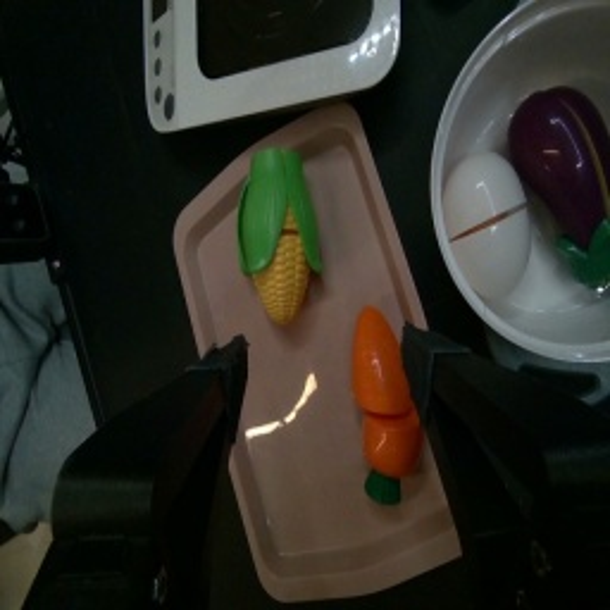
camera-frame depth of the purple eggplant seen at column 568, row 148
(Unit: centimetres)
16.5 centimetres

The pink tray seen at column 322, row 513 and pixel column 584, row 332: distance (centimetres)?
16.6 centimetres

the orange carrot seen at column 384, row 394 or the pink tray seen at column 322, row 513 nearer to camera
the orange carrot

